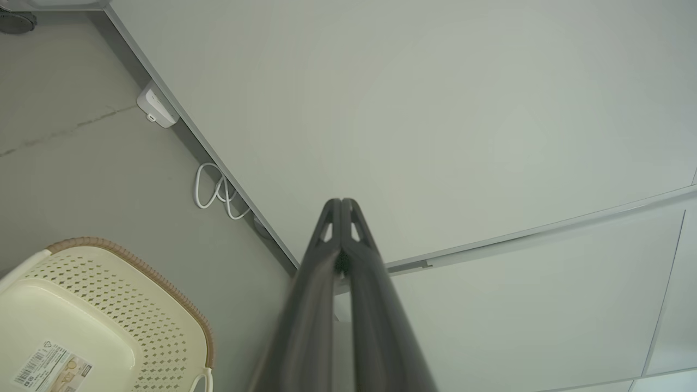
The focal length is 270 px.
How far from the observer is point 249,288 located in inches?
30.28

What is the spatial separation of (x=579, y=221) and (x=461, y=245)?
13.24 inches

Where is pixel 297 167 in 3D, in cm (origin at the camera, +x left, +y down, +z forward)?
(13.6, -5.3, 71.2)

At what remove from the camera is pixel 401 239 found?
836 millimetres

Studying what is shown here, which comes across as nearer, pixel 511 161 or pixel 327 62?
pixel 327 62

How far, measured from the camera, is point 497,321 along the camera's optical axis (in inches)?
40.91

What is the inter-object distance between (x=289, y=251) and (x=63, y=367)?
1.926ft

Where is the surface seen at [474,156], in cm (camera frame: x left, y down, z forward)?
(-31.7, -7.7, 66.8)

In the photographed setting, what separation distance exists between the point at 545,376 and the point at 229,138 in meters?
1.778

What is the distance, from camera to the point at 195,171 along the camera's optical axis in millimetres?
716

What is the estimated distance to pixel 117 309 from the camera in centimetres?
41.1

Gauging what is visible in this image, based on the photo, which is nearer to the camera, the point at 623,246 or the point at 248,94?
the point at 248,94

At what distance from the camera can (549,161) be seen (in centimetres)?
66.3

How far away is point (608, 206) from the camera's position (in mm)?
720

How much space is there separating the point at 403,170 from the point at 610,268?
0.811 meters

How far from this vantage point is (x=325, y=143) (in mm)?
670

